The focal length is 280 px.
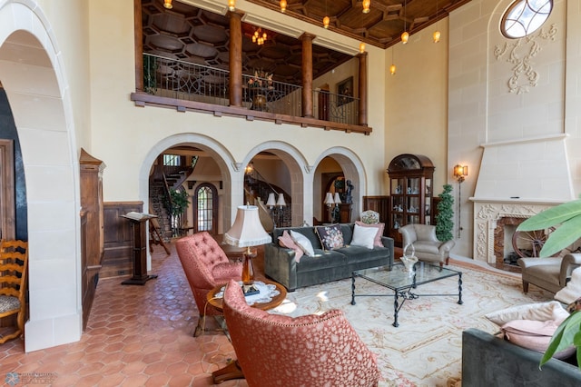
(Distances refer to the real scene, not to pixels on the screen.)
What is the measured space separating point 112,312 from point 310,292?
2.70 meters

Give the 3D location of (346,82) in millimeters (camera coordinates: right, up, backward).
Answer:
(1796, 3578, -9055)

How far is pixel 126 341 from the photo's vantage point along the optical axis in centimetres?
295

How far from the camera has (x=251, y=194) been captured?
11.3 meters

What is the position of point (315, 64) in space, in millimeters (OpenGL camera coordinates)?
(850, 4406, -9586)

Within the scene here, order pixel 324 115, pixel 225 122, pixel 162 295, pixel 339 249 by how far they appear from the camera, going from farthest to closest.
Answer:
1. pixel 324 115
2. pixel 225 122
3. pixel 339 249
4. pixel 162 295

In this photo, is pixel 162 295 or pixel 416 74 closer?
pixel 162 295

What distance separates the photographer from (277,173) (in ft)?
42.9

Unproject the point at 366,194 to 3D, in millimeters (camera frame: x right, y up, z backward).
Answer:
(2174, -39, -8070)

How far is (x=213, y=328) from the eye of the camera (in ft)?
10.4

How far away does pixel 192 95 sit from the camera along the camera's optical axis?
396 inches

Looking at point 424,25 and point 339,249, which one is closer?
point 339,249

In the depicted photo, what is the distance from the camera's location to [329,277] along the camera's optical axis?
4.68 meters

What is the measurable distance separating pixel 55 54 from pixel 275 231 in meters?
3.55

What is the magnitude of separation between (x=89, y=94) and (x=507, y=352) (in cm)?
633

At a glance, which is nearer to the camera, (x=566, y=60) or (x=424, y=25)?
(x=566, y=60)

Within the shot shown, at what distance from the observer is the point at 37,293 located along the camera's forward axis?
9.20 ft

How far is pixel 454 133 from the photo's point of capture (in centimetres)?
651

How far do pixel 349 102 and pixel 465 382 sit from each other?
822 cm

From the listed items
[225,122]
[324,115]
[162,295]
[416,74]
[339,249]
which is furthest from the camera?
[324,115]

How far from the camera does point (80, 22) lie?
402 cm

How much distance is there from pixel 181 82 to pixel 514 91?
31.3 feet

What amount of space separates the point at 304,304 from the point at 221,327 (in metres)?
1.21
